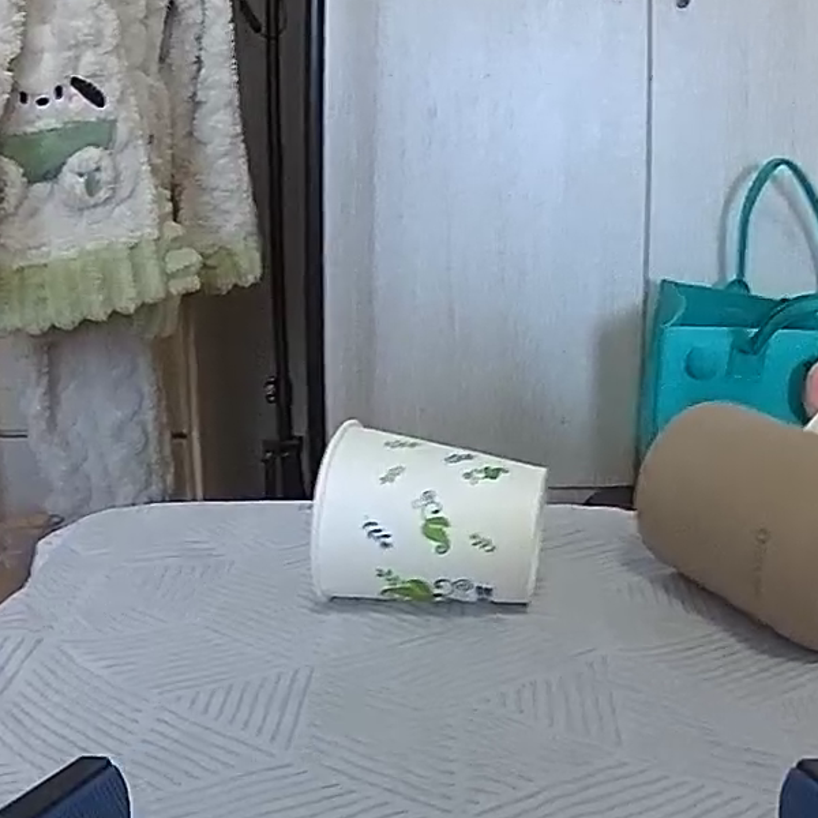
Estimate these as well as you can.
[request] Suppose someone rolled the white leaf-print paper cup seen at (x=412, y=521) directly at the matte brown cylindrical cup seen at (x=798, y=528). Would it head toward the left or right of the photo?
[reply] right
[request] If the picture were gradually cropped from its left side, which of the matte brown cylindrical cup seen at (x=798, y=528) or the white leaf-print paper cup seen at (x=412, y=521) would survive longer?
[reply] the matte brown cylindrical cup
